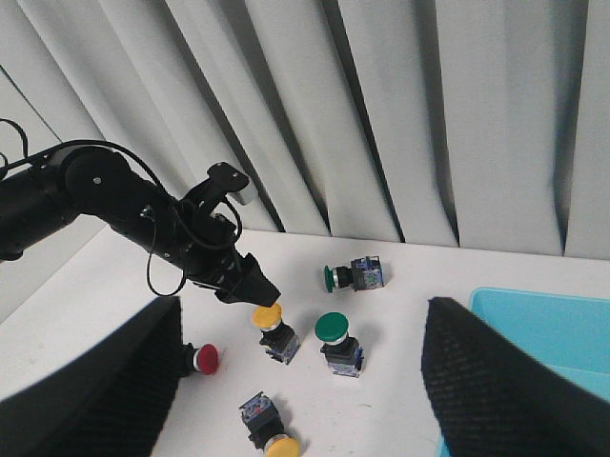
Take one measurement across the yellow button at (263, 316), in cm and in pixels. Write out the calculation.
True size: about 3.7 cm
Edge pixels: (251, 319), (281, 313)
Apparent size = sqrt((281 - 251)^2 + (319 - 313)^2) = 31 px
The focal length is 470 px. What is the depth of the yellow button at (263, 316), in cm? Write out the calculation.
Distance = focal length * true size / apparent size = 470 * 3.7 / 31 = 56.1 cm
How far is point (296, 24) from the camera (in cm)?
49.9
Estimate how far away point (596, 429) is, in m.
0.063
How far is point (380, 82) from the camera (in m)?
0.502
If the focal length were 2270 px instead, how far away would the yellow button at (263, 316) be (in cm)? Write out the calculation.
Distance = focal length * true size / apparent size = 2270 * 3.7 / 31 = 270.9 cm
